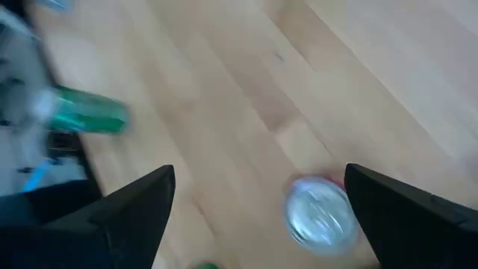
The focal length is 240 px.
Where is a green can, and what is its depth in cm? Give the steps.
Pixel: (90, 113)
Endpoints: (55, 107), (128, 116)
Size in pixels = √((128 - 55)² + (116 - 107)²) = 74 px
Actual size ≈ 10.9 cm
Depth = focal length × actual size / size in pixels = 240 × 10.9 / 74 = 35.4 cm
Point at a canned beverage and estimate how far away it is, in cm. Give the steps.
Pixel: (321, 221)
Endpoints: (304, 178), (333, 254)
Size in pixels = √((333 - 304)² + (254 - 178)²) = 81 px
Actual size ≈ 9.7 cm
Depth = focal length × actual size / size in pixels = 240 × 9.7 / 81 = 28.7 cm
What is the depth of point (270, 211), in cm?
32.8
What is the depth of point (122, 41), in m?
0.47
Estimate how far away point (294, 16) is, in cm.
33.4
